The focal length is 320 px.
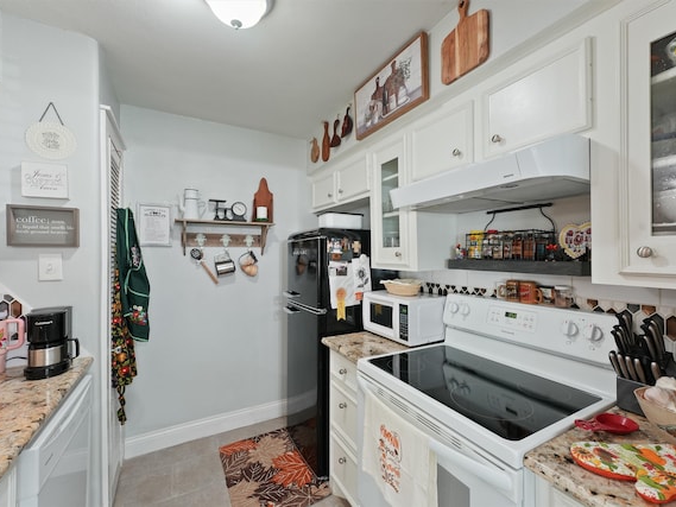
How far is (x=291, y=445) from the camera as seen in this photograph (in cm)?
242

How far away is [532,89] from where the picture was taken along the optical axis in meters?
1.15

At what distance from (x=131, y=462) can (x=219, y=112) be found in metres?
2.63

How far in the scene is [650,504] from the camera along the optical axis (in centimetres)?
63

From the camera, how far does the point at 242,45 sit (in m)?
1.67

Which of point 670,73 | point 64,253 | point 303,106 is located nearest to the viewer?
point 670,73

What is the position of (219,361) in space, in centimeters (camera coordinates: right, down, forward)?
(-99, 90, 265)

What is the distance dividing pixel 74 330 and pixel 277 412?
1810 millimetres

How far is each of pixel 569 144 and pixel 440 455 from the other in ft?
3.52

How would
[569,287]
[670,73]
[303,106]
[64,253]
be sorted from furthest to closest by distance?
[303,106]
[64,253]
[569,287]
[670,73]

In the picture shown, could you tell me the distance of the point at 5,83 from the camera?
1.50 m

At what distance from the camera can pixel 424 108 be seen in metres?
1.62

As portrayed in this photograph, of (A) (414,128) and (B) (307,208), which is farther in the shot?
(B) (307,208)

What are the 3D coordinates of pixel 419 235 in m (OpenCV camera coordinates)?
(0.45, -0.10, 1.73)

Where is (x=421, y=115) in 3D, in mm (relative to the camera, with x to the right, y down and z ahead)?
(441, -728, 1663)

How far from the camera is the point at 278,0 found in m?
1.38

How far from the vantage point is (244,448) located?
2392mm

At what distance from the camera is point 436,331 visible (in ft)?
5.81

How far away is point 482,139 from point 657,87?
546 mm

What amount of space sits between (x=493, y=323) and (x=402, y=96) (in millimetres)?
1259

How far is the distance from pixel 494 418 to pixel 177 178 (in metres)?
2.58

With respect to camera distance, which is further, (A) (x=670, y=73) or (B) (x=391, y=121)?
(B) (x=391, y=121)
